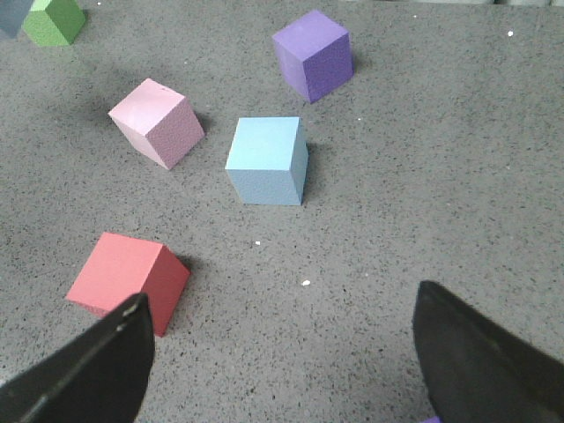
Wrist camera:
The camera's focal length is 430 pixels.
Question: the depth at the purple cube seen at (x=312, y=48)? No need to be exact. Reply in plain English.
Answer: It's about 18 inches away.

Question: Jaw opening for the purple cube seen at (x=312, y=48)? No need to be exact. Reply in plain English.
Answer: 3 inches wide.

